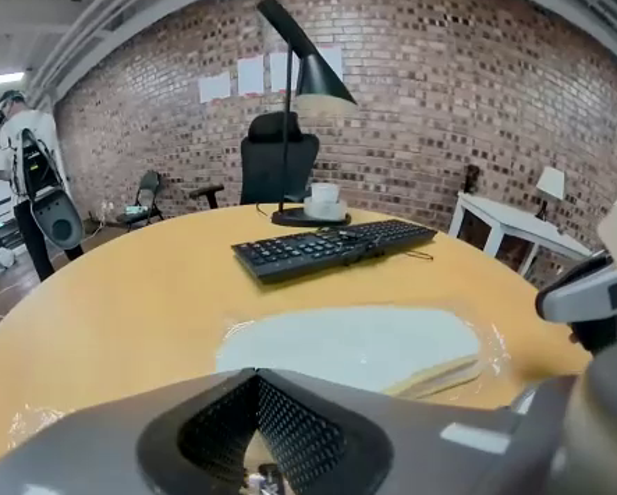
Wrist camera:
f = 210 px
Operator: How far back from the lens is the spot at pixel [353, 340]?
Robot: Around 7.3 inches
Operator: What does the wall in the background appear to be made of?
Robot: The wall appears to be made of brick.
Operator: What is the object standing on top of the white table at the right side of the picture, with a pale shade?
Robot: A small lamp.
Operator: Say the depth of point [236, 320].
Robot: Around 8.6 inches
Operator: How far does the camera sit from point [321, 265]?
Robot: Around 12.2 inches
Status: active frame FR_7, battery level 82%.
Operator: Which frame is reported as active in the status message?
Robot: FR_7
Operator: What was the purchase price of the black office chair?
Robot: The price of the chair cannot be determined from the photo.
